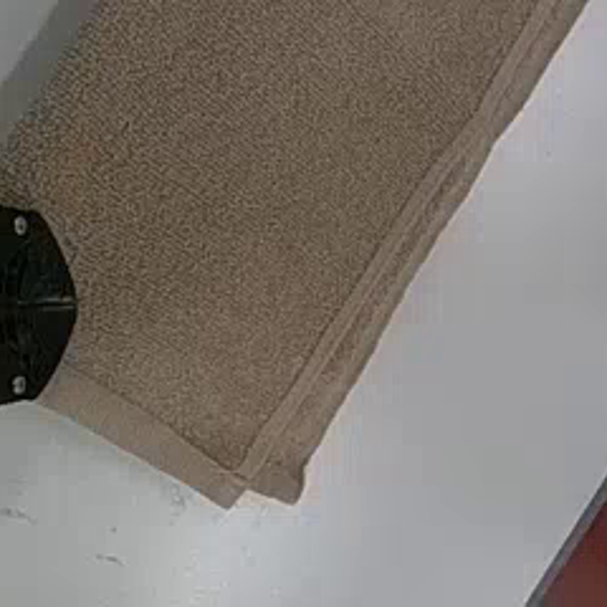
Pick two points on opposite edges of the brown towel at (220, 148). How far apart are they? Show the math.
True span ≈ 16.3 cm
Edge pixels: (63, 57), (418, 263)
Apparent span = sqrt((418 - 63)^2 + (263 - 57)^2) = 410 px
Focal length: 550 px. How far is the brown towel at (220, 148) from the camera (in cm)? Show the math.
Depth = focal length * true span / apparent span = 550 * 16.3 / 410 = 21.9 cm
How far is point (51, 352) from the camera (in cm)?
17.8
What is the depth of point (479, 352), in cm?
29.0
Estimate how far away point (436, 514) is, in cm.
30.3
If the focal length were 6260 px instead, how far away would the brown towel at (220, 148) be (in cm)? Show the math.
Depth = focal length * true span / apparent span = 6260 * 16.3 / 410 = 248.9 cm
